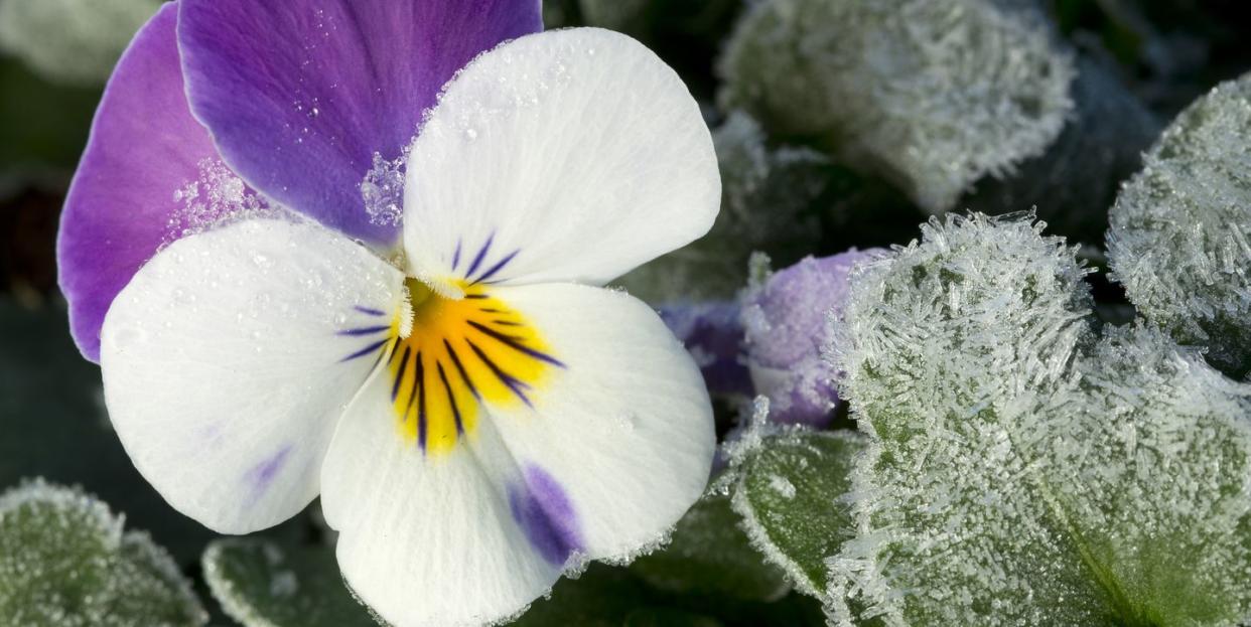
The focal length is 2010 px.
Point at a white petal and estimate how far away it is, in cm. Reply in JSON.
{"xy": [243, 365], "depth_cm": 10.1}
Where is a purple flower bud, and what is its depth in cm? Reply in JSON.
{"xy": [796, 336], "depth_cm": 11.7}
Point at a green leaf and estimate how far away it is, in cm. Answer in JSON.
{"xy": [799, 501], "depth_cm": 10.8}
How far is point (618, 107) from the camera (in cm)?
10.2
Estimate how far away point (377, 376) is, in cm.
10.8
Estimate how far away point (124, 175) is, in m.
0.110
